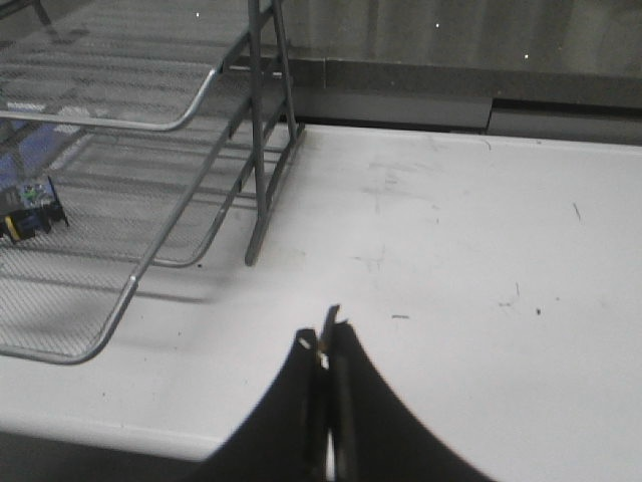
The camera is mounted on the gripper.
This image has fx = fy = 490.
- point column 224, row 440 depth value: 35 centimetres
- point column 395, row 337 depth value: 42 centimetres
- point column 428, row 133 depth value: 69 centimetres
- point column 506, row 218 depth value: 55 centimetres
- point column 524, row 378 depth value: 39 centimetres
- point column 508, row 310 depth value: 44 centimetres
